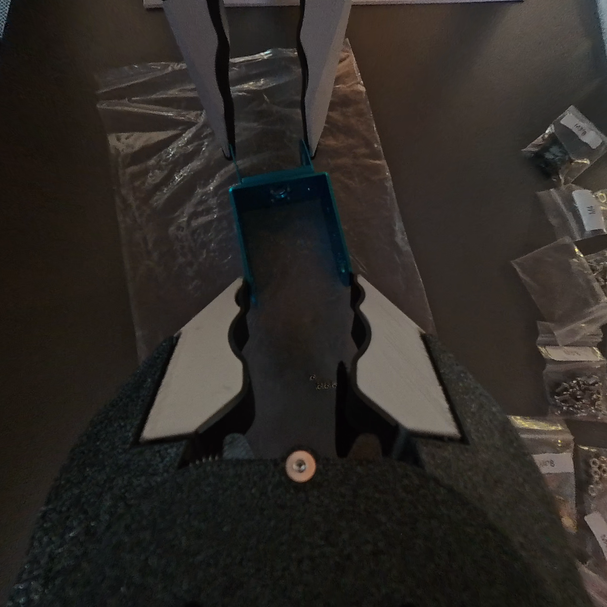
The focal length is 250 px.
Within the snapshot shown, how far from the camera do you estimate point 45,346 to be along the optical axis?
0.474 feet

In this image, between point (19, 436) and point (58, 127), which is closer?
point (19, 436)

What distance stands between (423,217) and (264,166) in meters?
0.111

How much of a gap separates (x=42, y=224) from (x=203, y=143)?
4.31 inches

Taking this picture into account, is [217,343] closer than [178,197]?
Yes

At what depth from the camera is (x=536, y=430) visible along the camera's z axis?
0.494 ft

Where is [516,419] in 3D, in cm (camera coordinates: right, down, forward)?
(12.7, 7.0, 15.2)

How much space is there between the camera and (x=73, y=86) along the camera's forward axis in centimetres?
16.7

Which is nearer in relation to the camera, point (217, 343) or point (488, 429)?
point (488, 429)

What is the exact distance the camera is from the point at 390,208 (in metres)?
0.169

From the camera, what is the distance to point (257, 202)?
0.155m

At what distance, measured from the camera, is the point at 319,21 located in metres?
0.116

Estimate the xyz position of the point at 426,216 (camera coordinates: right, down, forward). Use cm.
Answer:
(8.2, -5.8, 17.0)

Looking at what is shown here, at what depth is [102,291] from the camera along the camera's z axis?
15.1 cm

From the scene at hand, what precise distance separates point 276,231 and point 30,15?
0.739 feet

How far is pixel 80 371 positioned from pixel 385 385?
0.166 metres

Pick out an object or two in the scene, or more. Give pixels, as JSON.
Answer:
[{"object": "crumpled clear plastic sheet", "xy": [164, 197]}]

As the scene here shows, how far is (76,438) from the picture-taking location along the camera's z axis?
0.139 meters
